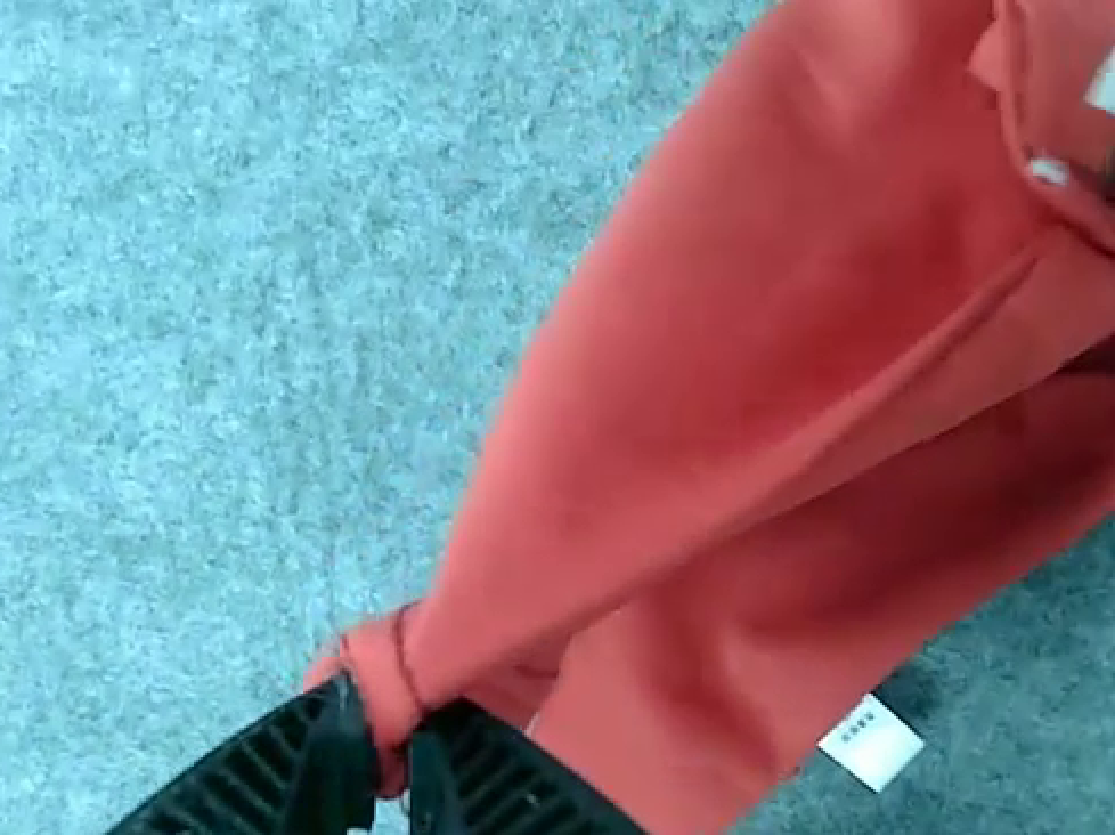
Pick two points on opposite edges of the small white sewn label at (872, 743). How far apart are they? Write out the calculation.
Physical size ≈ 1.6 cm
Edge pixels: (846, 770), (898, 719)
Size in the image = √((898 - 846)² + (770 - 719)²) = 73 px
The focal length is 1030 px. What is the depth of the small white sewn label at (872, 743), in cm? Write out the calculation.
Depth = focal length × physical size / size in the image = 1030 × 1.6 / 73 = 22.6 cm
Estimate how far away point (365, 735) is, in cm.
12.4
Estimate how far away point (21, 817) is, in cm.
29.1
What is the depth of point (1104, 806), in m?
0.216
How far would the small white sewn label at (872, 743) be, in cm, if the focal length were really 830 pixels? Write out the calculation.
Depth = focal length × physical size / size in the image = 830 × 1.6 / 73 = 18.2 cm
